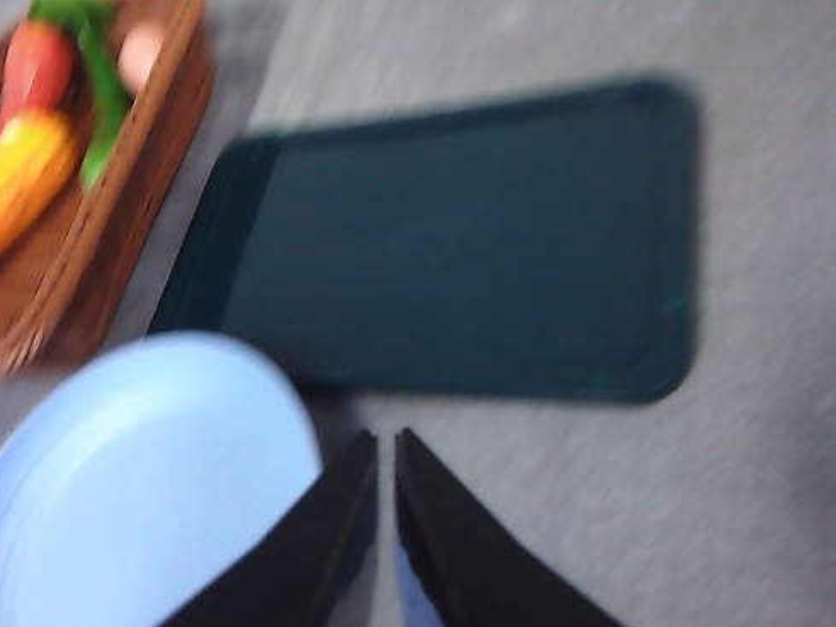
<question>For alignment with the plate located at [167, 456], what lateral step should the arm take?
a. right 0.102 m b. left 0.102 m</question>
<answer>b</answer>
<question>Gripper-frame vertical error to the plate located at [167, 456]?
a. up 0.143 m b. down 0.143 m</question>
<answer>b</answer>
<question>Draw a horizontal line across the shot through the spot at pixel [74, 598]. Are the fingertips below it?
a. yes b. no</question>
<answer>b</answer>
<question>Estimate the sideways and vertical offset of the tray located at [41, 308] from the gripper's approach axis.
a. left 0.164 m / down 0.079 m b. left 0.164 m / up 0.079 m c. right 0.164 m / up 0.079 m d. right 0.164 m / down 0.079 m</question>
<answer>a</answer>
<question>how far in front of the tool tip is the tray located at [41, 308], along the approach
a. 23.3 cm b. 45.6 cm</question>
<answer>a</answer>
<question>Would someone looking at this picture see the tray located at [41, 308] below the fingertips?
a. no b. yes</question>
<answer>a</answer>
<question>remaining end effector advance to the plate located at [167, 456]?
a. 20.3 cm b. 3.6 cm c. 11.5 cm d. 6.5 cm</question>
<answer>a</answer>
